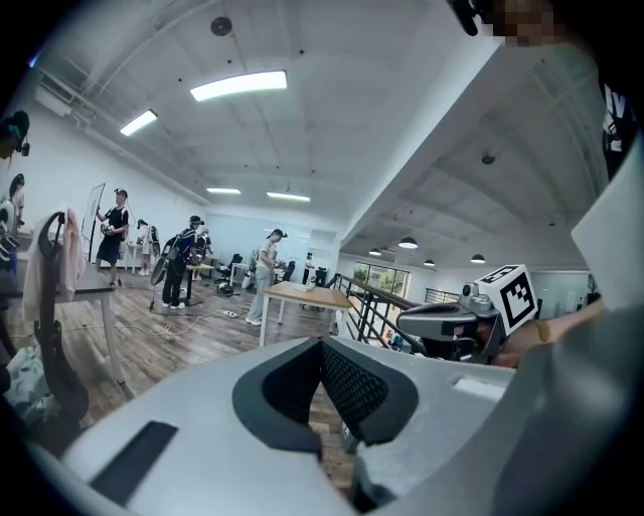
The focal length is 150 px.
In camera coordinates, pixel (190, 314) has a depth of 1.90m.
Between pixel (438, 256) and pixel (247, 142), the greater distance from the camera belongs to pixel (438, 256).
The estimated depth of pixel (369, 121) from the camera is 2.05m.
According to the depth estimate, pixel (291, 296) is 1.67m from the camera.
